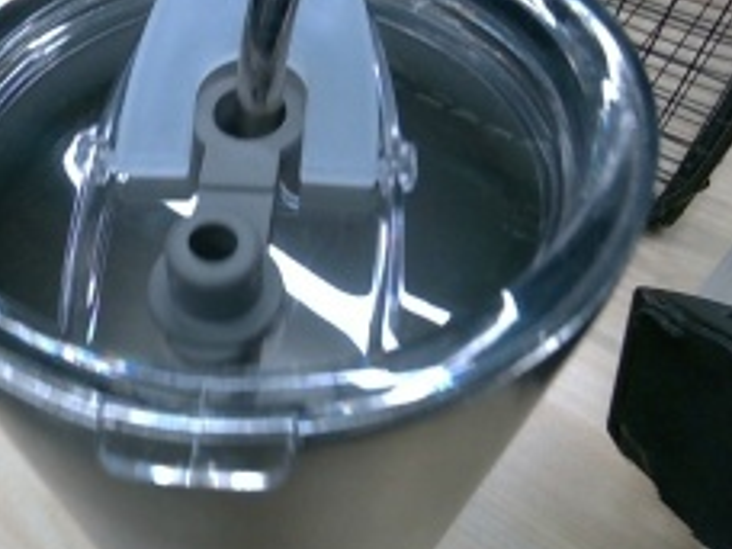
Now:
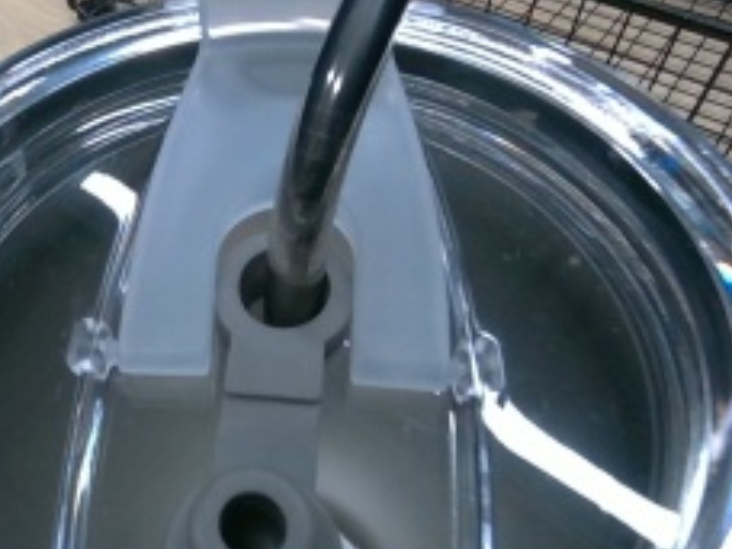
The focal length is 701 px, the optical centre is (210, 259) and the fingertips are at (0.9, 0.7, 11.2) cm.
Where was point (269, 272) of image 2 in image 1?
[237, 106]
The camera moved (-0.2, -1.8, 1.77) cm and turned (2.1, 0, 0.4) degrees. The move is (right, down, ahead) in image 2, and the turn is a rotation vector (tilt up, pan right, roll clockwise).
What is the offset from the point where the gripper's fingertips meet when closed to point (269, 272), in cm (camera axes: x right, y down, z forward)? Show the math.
In image 1: (237, 106)
Lens distortion: small
Corrected for the turn = (237, 106) rotated by (-2.1, 0, -0.4) degrees = (236, 133)
Disparity in y = 133 - 272 = -139 px
Pixels from centre = 133 - 259 = -126 px
Depth = (focal length * move down - pixels from centre * move ahead) / disparity = (701 * (-1.8) - (-126) * 1.77) / (-139) = (-1261.8 - (-223.02)) / (-139) = -1038.78 / (-139) = 7.5 cm
Right of the camera = (x - centre x) * depth / focal length = (269 - 210) * 7.5 / 701 = 0.6 cm
Down from the camera = (y - centre y) * depth / focal length = (272 - 259) * 7.5 / 701 = 0.1 cm
Offset = (right, down, depth) - fingertips = (0.6, 0.1, 7.5) - (0.9, 0.7, 11.2) = (-0.3, -0.6, -3.7) cm
Between the fingers? maybe
